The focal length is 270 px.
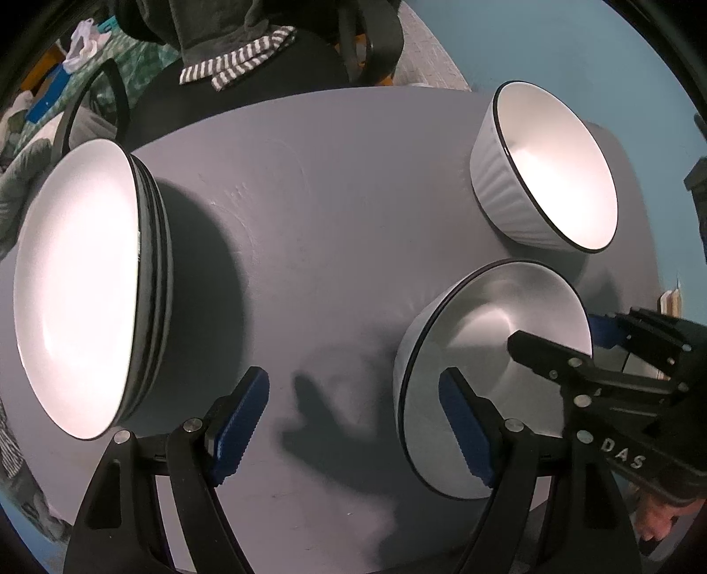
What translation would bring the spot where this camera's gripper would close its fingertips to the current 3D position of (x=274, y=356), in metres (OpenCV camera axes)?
(-0.042, -0.003, 0.009)

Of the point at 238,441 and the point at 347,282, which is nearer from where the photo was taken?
the point at 238,441

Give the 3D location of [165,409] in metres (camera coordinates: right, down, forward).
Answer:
(-0.119, 0.071, 0.132)

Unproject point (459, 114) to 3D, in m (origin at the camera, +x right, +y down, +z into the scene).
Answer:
(0.079, -0.135, 0.152)

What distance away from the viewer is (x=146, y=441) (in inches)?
2.39

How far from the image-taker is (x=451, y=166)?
150mm

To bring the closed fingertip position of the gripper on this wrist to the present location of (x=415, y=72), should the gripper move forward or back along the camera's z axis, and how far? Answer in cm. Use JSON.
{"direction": "forward", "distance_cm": 46.8}

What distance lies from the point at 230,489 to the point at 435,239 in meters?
0.21

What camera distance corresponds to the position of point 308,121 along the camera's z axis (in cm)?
14.2

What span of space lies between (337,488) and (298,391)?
7.3cm

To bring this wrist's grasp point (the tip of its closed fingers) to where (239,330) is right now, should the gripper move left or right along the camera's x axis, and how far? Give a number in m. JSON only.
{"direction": "left", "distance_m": 0.061}

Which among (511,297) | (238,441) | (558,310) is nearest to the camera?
(238,441)

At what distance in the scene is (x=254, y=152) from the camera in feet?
0.45

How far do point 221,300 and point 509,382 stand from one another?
175 millimetres

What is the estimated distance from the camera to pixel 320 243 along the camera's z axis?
142mm

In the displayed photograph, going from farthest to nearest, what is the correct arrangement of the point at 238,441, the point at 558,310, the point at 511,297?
1. the point at 511,297
2. the point at 558,310
3. the point at 238,441

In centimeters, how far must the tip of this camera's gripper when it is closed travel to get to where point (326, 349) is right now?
1.9

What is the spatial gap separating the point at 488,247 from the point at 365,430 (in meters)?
0.13

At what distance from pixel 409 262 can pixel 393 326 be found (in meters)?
0.04

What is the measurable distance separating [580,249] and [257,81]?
525 mm

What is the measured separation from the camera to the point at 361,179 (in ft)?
0.47

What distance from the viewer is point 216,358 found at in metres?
0.14

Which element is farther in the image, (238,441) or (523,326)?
(523,326)

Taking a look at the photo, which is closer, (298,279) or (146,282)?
(146,282)

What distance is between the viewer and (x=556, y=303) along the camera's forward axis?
0.11 meters

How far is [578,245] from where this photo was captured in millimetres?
95

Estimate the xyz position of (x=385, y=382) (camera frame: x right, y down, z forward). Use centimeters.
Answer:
(1.9, 4.7, 14.5)
